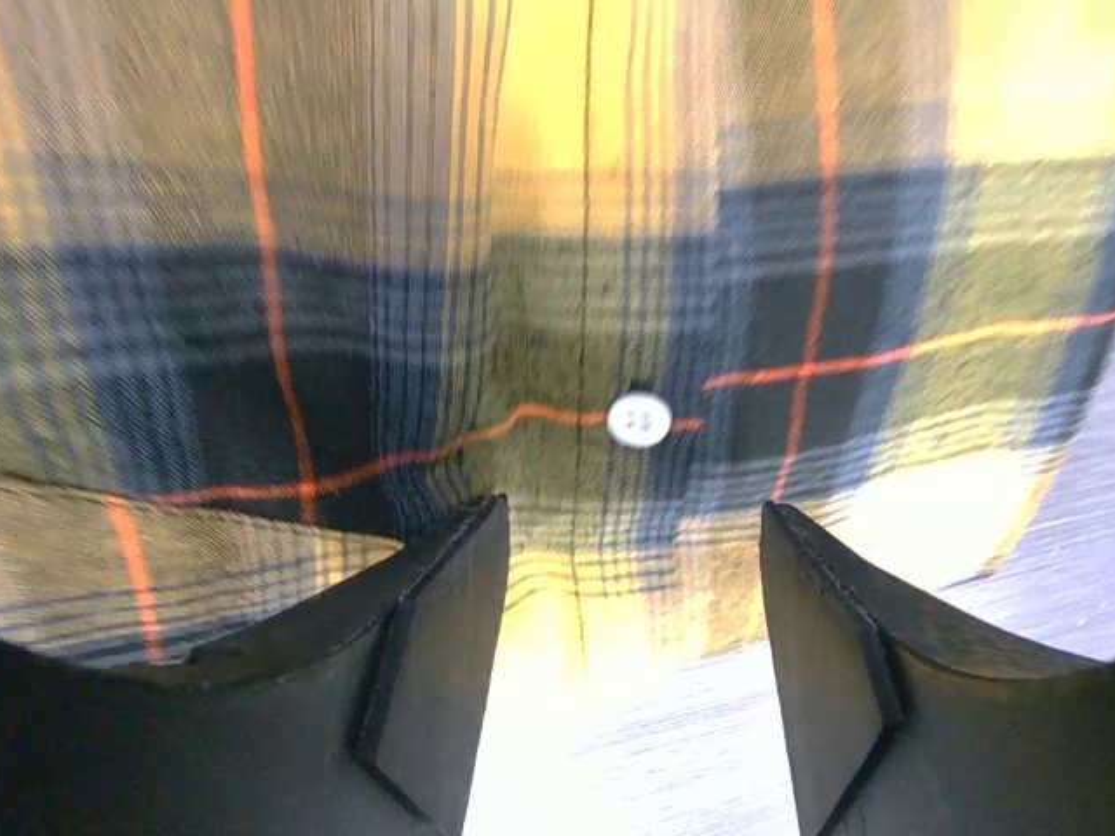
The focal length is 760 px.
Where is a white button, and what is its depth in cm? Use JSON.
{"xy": [641, 410], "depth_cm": 18.3}
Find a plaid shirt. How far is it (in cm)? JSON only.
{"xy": [323, 235], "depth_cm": 14.8}
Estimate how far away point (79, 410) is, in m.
0.142
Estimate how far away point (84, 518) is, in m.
0.149
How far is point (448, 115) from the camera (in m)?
0.145
